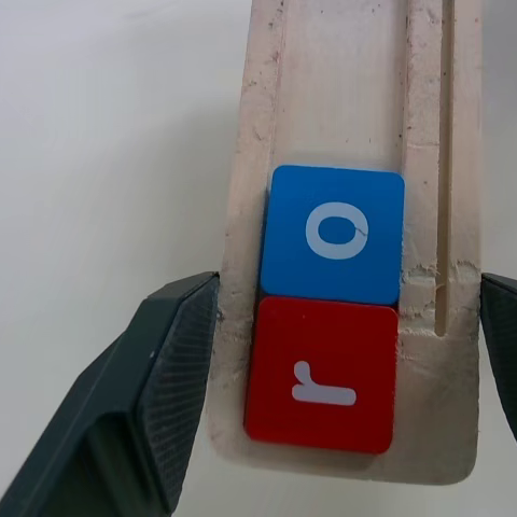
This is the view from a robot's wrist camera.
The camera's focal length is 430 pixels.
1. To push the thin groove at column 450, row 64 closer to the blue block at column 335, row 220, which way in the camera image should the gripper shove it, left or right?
left
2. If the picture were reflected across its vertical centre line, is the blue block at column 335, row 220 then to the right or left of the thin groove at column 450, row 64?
right
